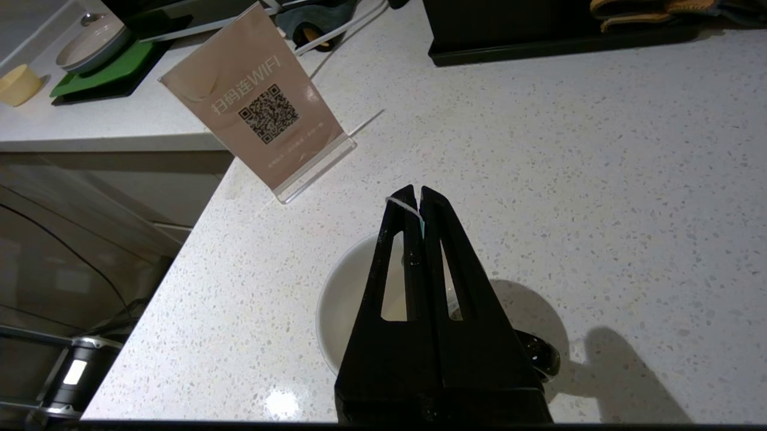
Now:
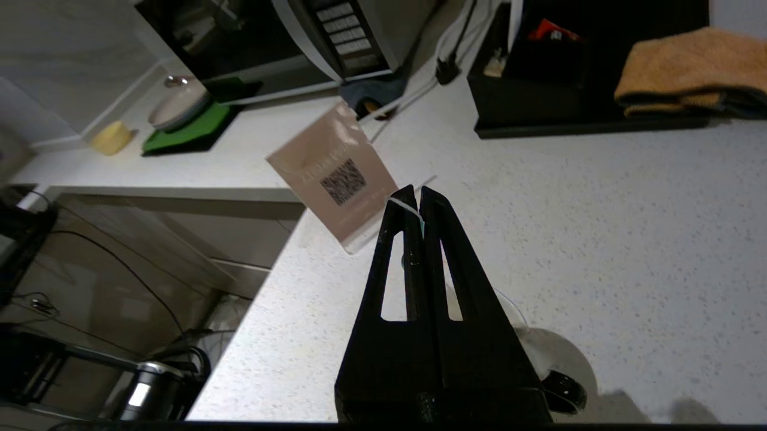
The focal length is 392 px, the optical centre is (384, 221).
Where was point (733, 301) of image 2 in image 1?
[727, 238]
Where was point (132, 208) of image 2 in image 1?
[51, 167]
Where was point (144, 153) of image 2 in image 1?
[54, 101]
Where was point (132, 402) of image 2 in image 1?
[67, 381]
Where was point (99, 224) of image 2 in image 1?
[16, 187]
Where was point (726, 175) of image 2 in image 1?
[718, 93]
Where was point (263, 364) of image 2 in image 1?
[181, 335]
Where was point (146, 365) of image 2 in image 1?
[82, 340]
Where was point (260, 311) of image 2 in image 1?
[179, 274]
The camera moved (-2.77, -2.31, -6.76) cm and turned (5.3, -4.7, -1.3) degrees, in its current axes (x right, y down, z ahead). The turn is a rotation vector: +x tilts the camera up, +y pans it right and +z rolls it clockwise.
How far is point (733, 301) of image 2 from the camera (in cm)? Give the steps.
In image 1: (727, 238)
Lens distortion: small
Without the rotation = (727, 238) rotated by (-5.3, 4.7, 1.3) degrees = (791, 286)
Parallax in x = 791 - 733 = 58 px
Pixels from centre = 791 - 384 = 407 px
Depth = (focal length × move right - pixels from centre × move ahead) / parallax = (392 × (-2.77) - 407 × (-6.76)) / 58 = (-1085.84 - (-2751.32)) / 58 = 1665.48 / 58 = 28.7 cm
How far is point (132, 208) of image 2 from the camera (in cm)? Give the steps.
In image 1: (51, 167)
Lens distortion: small
Without the rotation = (51, 167) rotated by (-5.3, 4.7, 1.3) degrees = (106, 199)
Parallax in x = 106 - 132 = -26 px
Pixels from centre = 106 - 384 = -278 px
Depth = (focal length × move right - pixels from centre × move ahead) / parallax = (392 × (-2.77) - (-278) × (-6.76)) / (-26) = (-1085.84 - 1879.28) / (-26) = -2965.12 / (-26) = 114.0 cm
